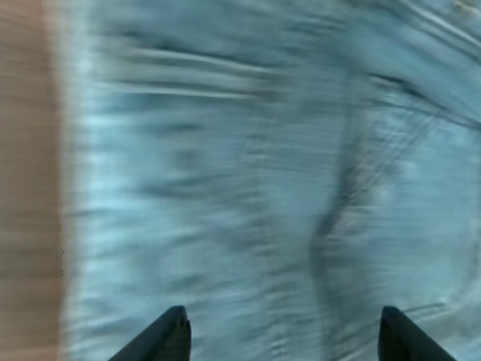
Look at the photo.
(1) How much do the fingers need to go left or right to get in line with the denim in centimeters?
Solution: 3.3 centimetres to the right.
(2) how much further forward from fingertips to the denim
Use centimeters.
Solution: 11.1 centimetres.
